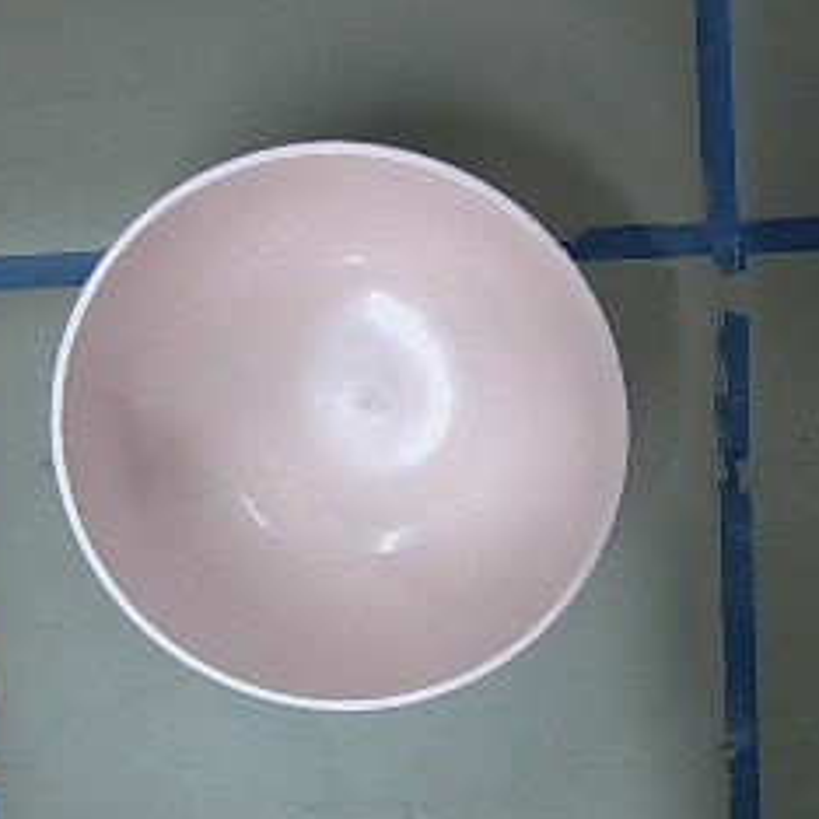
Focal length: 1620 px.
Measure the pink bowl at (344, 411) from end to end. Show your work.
Real size ≈ 15.0 cm
Endpoints: (54, 427), (624, 427)
Size in pixels = 624 - 54 = 570 px
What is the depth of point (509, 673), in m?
0.500
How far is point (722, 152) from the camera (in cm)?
47.5
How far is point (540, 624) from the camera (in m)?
0.431
